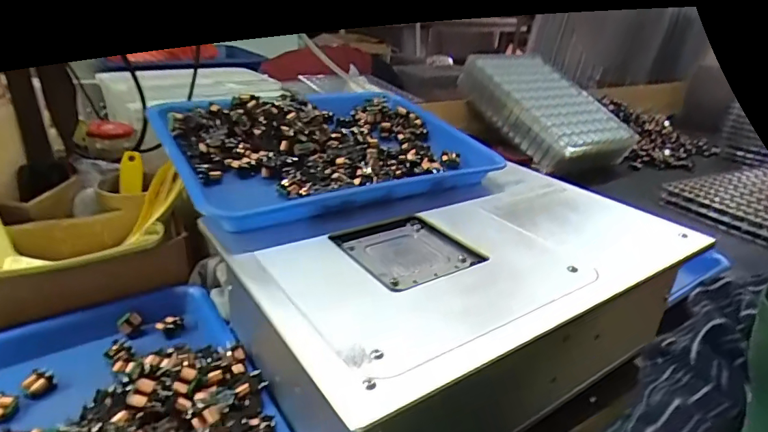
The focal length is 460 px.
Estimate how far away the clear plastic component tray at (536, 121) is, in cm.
102.7
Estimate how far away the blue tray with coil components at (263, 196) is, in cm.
50.2
